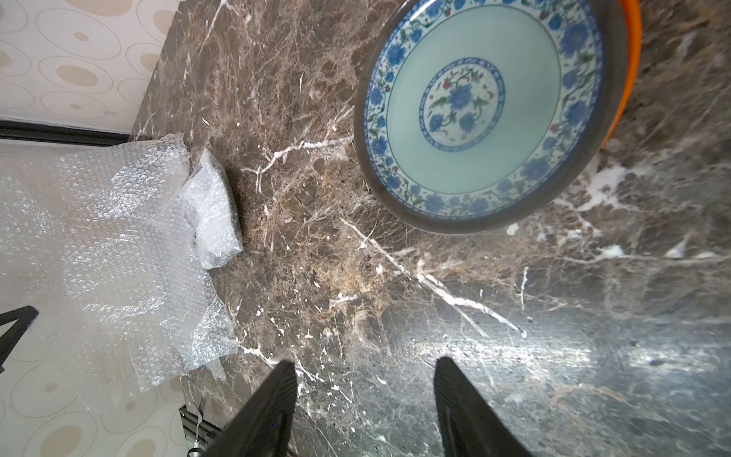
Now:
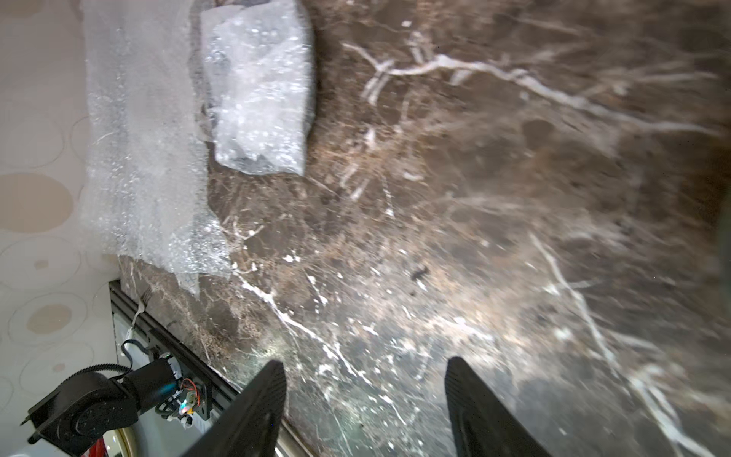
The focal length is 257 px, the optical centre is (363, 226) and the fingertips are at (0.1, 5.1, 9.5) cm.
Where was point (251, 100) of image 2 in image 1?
[204, 222]
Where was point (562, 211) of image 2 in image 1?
[345, 198]
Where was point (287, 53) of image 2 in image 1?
[215, 189]
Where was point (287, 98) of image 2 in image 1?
[220, 211]
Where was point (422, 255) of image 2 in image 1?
[309, 264]
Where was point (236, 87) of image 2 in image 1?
[199, 219]
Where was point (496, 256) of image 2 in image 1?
[335, 242]
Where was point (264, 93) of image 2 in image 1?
[209, 215]
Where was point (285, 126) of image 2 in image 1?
[222, 226]
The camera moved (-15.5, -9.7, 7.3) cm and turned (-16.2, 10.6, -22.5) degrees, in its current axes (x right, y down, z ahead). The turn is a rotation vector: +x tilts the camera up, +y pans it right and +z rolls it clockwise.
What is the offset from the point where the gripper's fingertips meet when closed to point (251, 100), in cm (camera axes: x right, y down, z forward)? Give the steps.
In image 1: (204, 222)
Lens distortion: small
Without the rotation = (204, 222) rotated by (16.2, -10.6, 22.5) degrees = (145, 53)
Shift in x = 145 - 251 = -106 px
Pixels from centre = 145 - 363 = -218 px
Depth = (focal length × move right - pixels from centre × move ahead) / shift = (257 × (-15.5) - (-218) × 7.3) / (-106) = (-3983.5 - (-1591.4)) / (-106) = -2392.1 / (-106) = 22.6 cm
Right of the camera ≈ -9.9 cm
Down from the camera ≈ -10.3 cm
Offset = (right, down, depth) - fingertips = (-9.9, -10.3, 22.6) - (0.1, 5.1, 9.5) = (-10.0, -15.4, 13.1) cm
Between the fingers? no
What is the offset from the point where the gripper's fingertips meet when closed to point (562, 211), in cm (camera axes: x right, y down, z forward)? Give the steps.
In image 1: (345, 198)
Lens distortion: small
Without the rotation = (345, 198) rotated by (16.2, -10.6, 22.5) degrees = (322, 104)
Shift in x = 322 - 562 = -240 px
Pixels from centre = 322 - 363 = -41 px
Depth = (focal length × move right - pixels from centre × move ahead) / shift = (257 × (-15.5) - (-41) × 7.3) / (-240) = (-3983.5 - (-299.3)) / (-240) = -3684.2 / (-240) = 15.4 cm
Right of the camera = (x - centre x) × depth / focal length = (562 - 363) × 15.4 / 257 = 11.9 cm
Down from the camera = (y - centre y) × depth / focal length = (211 - 226) × 15.4 / 257 = -0.9 cm
Offset = (right, down, depth) - fingertips = (11.9, -0.9, 15.4) - (0.1, 5.1, 9.5) = (11.8, -6.0, 5.9) cm
Between the fingers? no
